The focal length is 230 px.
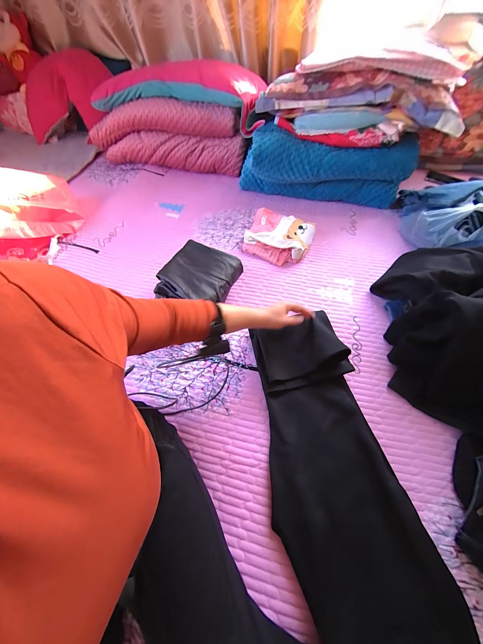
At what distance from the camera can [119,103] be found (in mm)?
1044

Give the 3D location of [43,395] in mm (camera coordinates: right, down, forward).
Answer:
(-140, 52, 164)

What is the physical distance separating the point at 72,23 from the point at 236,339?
5.521 feet

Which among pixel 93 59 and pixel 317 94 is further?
pixel 93 59

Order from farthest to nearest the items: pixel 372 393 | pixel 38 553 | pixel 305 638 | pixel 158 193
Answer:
pixel 158 193
pixel 372 393
pixel 305 638
pixel 38 553

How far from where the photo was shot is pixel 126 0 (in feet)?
3.065

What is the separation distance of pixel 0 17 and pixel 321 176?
1653 mm

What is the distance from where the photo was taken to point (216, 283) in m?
0.625

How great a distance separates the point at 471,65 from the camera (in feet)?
2.875

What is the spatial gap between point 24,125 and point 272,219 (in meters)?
1.574

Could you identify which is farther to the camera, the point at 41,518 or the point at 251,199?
the point at 251,199

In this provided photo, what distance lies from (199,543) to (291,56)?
1.675 meters

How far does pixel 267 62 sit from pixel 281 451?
60.59 inches

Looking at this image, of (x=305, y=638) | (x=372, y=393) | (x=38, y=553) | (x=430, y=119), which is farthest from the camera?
(x=430, y=119)

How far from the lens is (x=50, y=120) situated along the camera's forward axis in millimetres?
1239

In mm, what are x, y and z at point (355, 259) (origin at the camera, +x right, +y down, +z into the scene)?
(399, -219, 807)

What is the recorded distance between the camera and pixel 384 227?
2.967ft

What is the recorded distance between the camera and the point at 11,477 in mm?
145

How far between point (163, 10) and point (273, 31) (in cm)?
48.3

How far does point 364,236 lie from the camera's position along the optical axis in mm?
875

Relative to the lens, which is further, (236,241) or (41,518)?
(236,241)

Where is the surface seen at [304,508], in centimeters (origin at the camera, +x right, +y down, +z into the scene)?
(11.4, 34.0, 42.2)

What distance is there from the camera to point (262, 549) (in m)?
0.423
